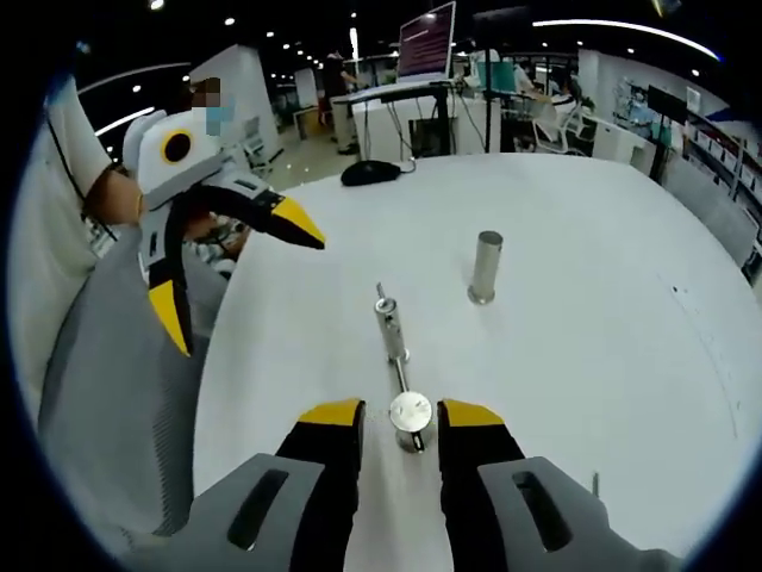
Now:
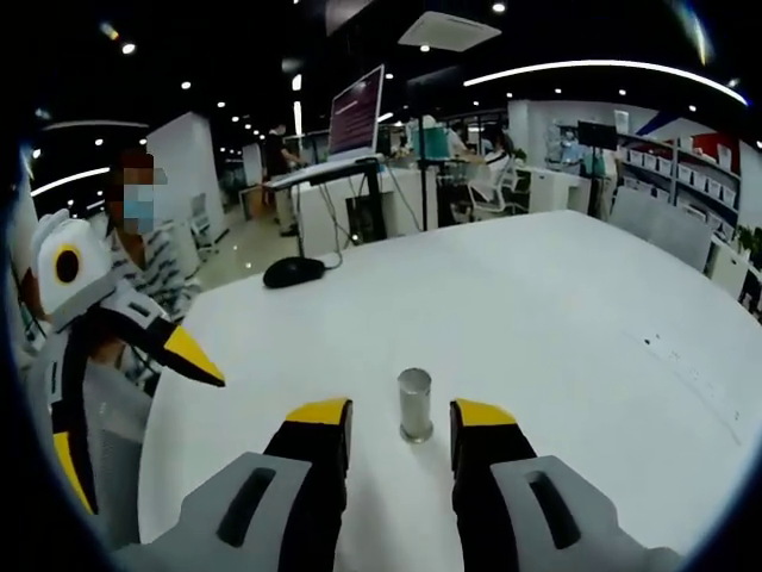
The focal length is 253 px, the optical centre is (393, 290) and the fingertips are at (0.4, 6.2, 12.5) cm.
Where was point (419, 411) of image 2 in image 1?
[490, 267]
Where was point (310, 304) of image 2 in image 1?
[387, 198]
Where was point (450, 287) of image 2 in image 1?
[514, 199]
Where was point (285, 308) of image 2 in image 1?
[361, 203]
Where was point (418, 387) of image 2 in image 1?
[492, 242]
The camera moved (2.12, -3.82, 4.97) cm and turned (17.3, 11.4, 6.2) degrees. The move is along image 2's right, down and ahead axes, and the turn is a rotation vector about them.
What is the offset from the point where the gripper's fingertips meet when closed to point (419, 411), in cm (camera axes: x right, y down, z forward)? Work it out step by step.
Match in image 1: (490, 267)
Lens distortion: too large to triangulate
Depth by eye ~ 14.0 cm
Right of the camera ~ 1.6 cm
Down from the camera ~ 7.3 cm
Offset = (right, down, depth) - fingertips = (1.6, 7.3, 14.0) - (0.4, 6.2, 12.5) = (1.2, 1.1, 1.5) cm
Between the fingers? maybe
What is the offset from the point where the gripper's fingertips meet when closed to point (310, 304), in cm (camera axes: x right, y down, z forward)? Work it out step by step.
Match in image 1: (387, 198)
Lens distortion: too large to triangulate
Depth by eye ~ 33.4 cm
Right of the camera ~ -11.4 cm
Down from the camera ~ 1.9 cm
Offset = (right, down, depth) - fingertips = (-11.4, 1.9, 33.4) - (0.4, 6.2, 12.5) = (-11.8, -4.3, 20.9) cm
Between the fingers? no
